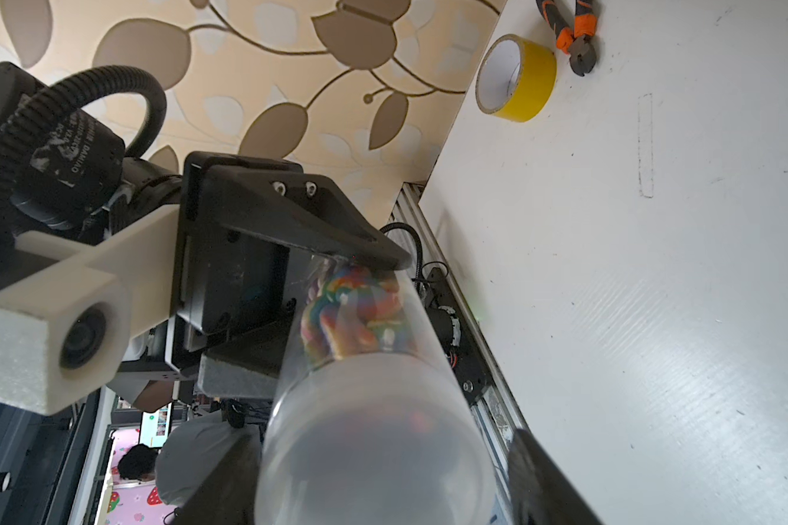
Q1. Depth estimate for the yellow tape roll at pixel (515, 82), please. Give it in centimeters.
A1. 49 cm, roughly.

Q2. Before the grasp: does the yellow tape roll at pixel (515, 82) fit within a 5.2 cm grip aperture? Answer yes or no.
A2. No.

